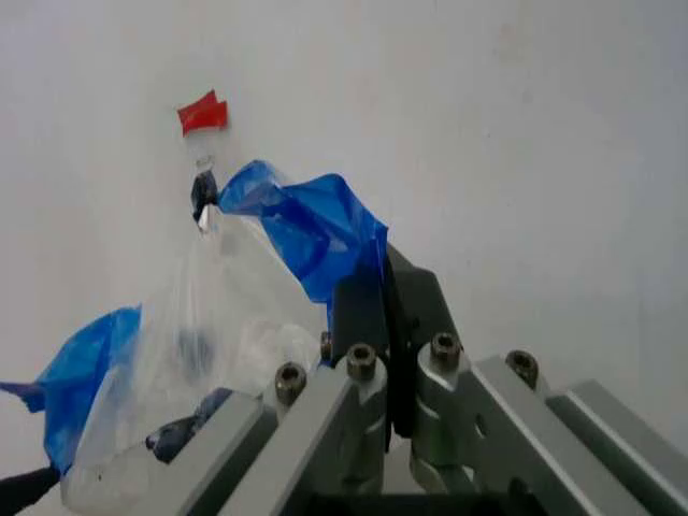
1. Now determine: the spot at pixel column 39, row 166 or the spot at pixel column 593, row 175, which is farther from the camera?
The spot at pixel column 39, row 166
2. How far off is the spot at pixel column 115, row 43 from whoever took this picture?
Around 0.437 metres
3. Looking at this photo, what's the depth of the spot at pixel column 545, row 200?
Around 0.397 metres
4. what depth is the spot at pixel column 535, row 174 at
Around 0.393 metres
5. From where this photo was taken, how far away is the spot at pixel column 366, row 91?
Around 0.404 metres
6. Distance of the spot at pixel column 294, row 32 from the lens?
Around 0.404 metres
